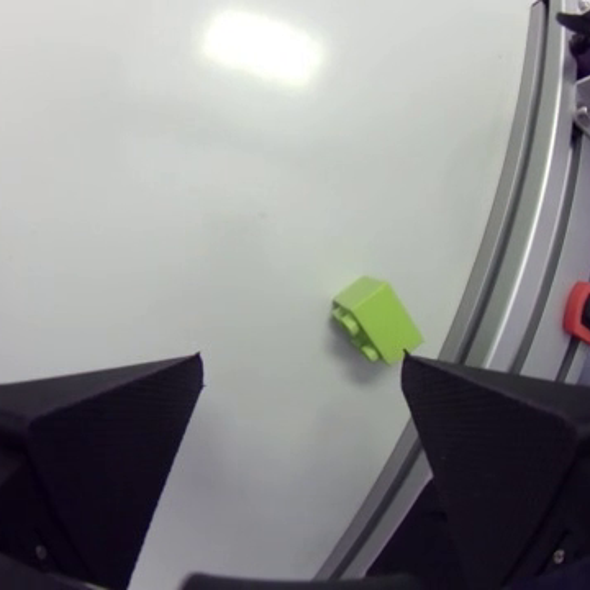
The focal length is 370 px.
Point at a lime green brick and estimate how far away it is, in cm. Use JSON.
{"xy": [377, 317], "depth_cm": 14.6}
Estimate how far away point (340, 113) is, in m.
0.17
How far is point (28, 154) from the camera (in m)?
0.15
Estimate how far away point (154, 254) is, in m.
0.16
